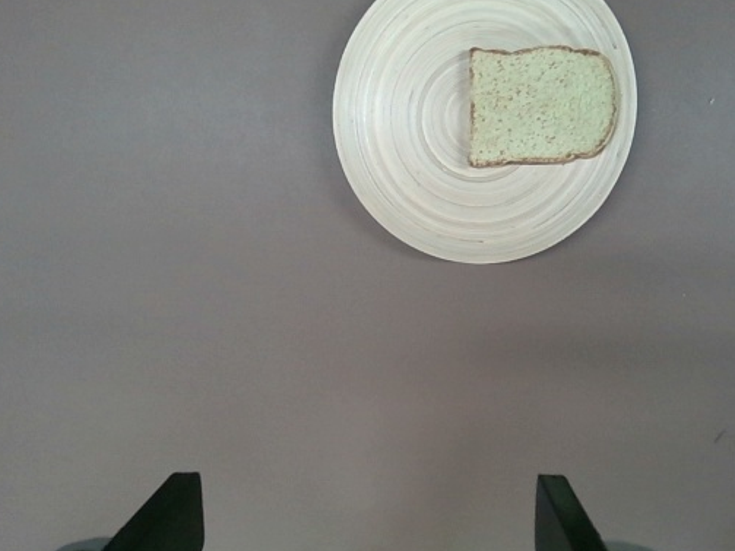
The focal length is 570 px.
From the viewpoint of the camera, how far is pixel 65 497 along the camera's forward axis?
2.447 feet

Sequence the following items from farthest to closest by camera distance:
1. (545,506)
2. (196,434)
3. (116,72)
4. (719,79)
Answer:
(196,434)
(116,72)
(719,79)
(545,506)

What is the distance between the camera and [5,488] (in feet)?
2.473

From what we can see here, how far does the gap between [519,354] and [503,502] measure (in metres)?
0.189

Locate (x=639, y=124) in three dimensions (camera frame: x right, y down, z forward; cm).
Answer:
(28.9, -16.0, 58.7)

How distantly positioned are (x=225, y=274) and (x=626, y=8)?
1.698ft

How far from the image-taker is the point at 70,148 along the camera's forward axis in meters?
0.662

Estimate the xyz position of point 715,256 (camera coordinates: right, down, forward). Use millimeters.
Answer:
(382, -21, 595)

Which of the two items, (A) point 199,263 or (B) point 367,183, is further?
(A) point 199,263

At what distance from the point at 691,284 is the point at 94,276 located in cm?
68.6

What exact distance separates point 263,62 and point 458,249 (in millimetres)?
290

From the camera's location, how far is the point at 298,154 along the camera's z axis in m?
0.635

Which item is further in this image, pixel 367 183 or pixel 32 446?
pixel 32 446

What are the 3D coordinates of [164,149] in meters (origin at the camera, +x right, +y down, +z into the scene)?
(-0.225, -0.140, 0.650)

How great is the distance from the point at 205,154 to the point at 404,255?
24.8cm

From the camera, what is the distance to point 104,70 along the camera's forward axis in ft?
2.107

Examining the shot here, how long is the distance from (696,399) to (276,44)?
24.22 inches

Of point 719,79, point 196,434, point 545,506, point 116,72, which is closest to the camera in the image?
point 545,506

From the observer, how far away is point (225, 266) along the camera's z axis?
0.665 m

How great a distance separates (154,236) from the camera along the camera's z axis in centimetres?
66.9

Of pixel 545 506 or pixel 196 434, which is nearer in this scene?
pixel 545 506

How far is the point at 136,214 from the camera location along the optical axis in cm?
66.6

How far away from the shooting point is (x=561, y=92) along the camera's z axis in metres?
0.552
